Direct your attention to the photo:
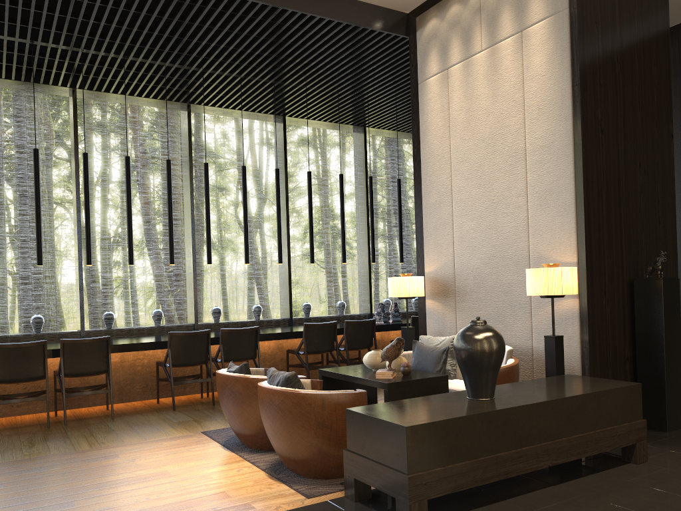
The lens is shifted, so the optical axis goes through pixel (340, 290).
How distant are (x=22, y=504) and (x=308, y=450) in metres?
1.72

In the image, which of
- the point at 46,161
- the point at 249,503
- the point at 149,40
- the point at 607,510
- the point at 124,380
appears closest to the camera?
the point at 607,510

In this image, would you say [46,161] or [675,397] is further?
[46,161]

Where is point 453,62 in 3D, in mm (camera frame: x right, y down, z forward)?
(1117, -2254, 5836)

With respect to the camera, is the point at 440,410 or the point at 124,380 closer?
the point at 440,410

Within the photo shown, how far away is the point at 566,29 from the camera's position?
4.69m

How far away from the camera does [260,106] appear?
868 cm

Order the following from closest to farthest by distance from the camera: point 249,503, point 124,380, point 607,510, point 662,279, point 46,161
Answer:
point 607,510 → point 249,503 → point 662,279 → point 124,380 → point 46,161

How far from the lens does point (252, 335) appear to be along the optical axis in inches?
265

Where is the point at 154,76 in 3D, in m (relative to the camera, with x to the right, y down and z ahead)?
(-2.33, -2.69, 7.38)

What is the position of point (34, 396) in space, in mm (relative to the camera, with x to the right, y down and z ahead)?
(-2996, 1044, 5772)

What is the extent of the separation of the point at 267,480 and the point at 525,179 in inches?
129

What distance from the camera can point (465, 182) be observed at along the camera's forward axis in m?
5.74

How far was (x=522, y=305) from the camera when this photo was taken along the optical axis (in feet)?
17.0

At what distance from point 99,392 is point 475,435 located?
13.7 feet

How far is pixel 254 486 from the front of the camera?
12.1 ft

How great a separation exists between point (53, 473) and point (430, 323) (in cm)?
378

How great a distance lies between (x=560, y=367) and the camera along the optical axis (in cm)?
453

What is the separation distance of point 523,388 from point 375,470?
1288 mm

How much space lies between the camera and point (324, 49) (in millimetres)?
6799

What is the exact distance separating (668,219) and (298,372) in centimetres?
470

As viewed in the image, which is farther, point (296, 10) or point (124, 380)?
point (124, 380)

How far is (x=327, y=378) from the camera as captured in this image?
5141 mm
